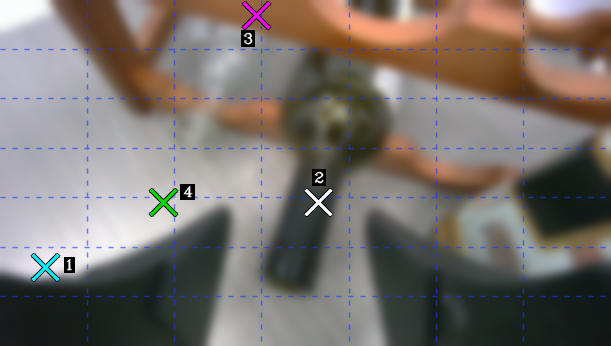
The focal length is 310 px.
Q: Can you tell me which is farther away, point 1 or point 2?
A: point 1
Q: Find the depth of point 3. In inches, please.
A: 5.8
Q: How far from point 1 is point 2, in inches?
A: 7.8
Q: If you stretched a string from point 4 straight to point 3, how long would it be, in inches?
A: 6.2
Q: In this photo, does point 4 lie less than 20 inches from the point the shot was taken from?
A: yes
